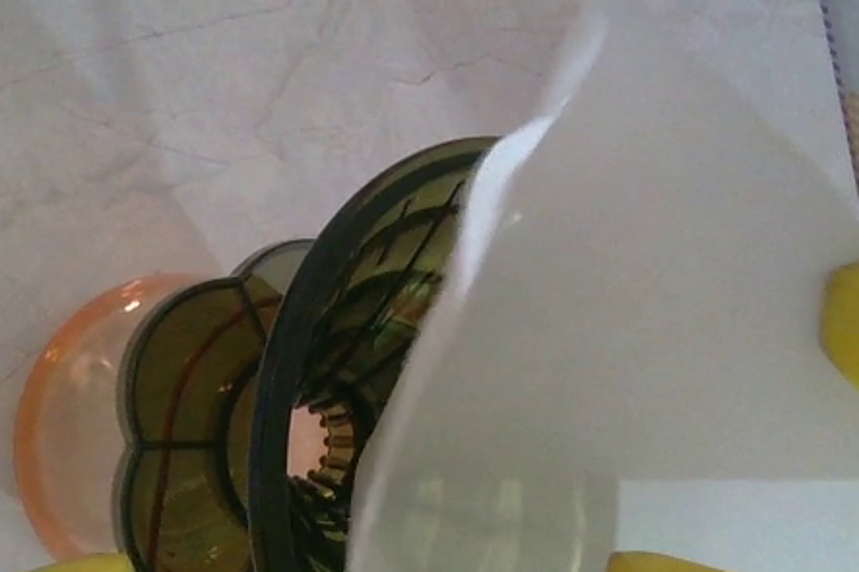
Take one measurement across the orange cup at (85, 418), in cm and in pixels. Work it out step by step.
Real size ≈ 8.6 cm
Edges: (46, 545), (130, 279)
Apparent size = √((130 - 46)² + (545 - 279)²) = 279 px
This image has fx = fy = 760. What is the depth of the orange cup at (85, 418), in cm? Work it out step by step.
Distance = focal length · real size / apparent size = 760 · 8.6 / 279 = 23.4 cm
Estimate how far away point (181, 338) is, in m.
0.165
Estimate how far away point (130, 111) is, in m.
0.258
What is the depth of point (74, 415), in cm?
23.6
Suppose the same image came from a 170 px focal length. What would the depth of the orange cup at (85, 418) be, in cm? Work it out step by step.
Distance = focal length · real size / apparent size = 170 · 8.6 / 279 = 5.2 cm
